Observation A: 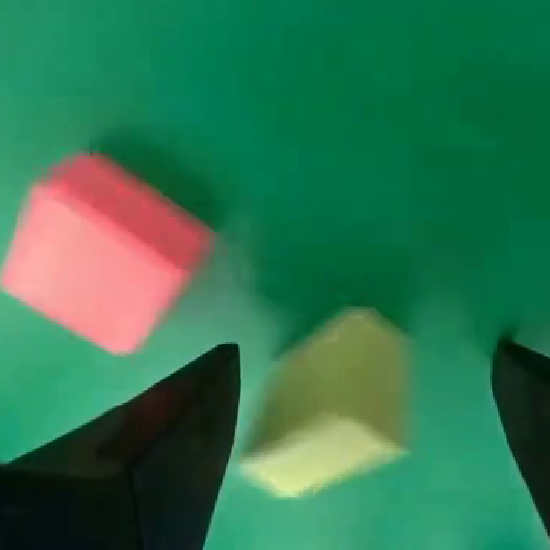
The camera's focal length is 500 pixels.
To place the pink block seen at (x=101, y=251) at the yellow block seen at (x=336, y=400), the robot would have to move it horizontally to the right in the image.
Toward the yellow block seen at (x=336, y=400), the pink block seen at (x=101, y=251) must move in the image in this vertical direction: down.
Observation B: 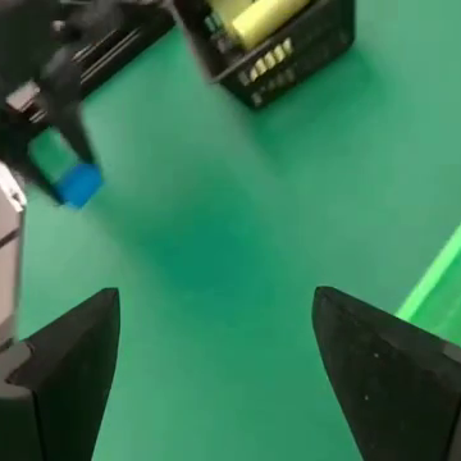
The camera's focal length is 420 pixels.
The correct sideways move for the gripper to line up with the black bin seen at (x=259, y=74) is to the right.
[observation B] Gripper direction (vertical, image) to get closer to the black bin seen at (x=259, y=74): up.
